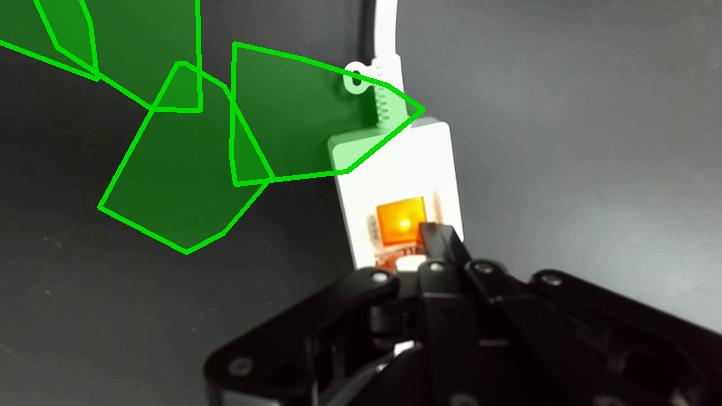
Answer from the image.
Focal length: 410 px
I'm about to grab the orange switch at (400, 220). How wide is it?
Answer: around 21 mm
